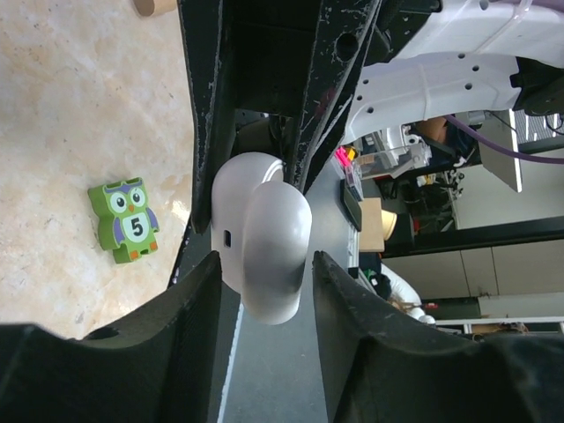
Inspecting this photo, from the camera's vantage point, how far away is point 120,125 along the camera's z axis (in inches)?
14.10

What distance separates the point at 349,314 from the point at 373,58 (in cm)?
23.3

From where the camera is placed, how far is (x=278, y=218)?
0.416 ft

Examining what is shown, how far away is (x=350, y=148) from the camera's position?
1.04 meters

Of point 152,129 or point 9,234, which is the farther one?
point 152,129

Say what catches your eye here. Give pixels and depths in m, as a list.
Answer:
- case (263, 239): 0.129 m

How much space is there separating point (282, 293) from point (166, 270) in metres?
0.27

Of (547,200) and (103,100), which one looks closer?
(103,100)

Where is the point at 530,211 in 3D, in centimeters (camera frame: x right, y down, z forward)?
(287.4, 0.6, 447.2)

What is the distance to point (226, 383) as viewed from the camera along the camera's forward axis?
43.1 centimetres

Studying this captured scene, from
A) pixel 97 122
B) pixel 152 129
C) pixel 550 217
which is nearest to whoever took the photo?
pixel 97 122

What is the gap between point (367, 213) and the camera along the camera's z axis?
277.6 cm

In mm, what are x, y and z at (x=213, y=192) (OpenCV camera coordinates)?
(-27, -7, 149)

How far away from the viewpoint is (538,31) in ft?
1.00

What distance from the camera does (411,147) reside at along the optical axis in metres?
1.05

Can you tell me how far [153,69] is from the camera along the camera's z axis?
0.41 meters

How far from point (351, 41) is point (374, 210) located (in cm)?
270.4

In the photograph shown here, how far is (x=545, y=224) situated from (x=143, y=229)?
15.823 feet
